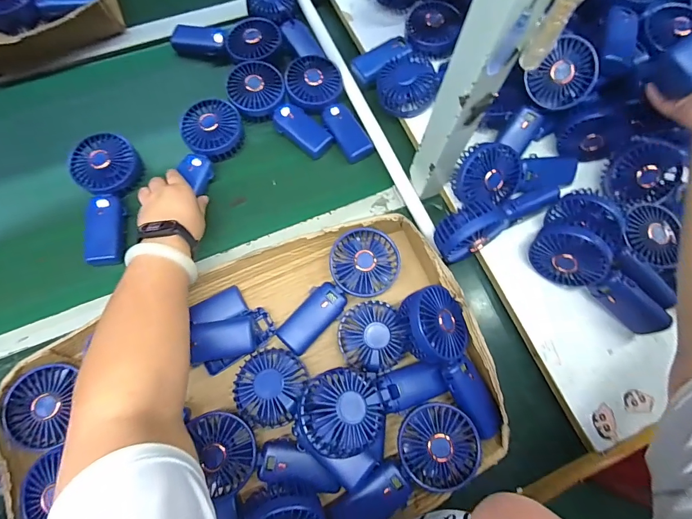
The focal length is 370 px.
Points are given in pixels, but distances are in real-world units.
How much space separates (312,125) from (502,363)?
43.4 centimetres

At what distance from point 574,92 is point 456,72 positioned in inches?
9.93

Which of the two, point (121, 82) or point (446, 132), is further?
point (121, 82)

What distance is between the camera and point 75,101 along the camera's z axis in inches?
25.35

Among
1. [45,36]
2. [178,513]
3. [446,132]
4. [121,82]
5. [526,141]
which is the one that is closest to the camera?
[178,513]

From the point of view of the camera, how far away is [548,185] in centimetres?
50.7

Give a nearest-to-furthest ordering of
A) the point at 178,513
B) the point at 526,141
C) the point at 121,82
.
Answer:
the point at 178,513 < the point at 526,141 < the point at 121,82

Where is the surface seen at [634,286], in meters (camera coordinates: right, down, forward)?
(0.341, 0.032, 0.439)

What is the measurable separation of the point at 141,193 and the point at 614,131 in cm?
64.0

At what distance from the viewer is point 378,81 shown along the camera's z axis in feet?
1.816

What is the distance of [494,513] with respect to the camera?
1.504ft

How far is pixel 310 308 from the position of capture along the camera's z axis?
0.463m

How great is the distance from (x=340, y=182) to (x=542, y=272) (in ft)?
1.011

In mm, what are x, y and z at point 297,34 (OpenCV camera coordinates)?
(-81, -373, 617)

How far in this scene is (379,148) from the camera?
562mm

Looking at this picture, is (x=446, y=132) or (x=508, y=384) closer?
(x=446, y=132)

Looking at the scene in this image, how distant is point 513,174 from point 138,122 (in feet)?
2.126

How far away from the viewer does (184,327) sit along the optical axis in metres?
0.373

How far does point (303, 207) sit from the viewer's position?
1.808 feet

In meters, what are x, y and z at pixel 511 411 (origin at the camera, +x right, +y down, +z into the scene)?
(0.215, 0.198, 0.483)

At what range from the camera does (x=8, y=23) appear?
605mm

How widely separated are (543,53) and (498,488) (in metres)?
0.476

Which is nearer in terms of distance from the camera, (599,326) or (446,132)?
(446,132)
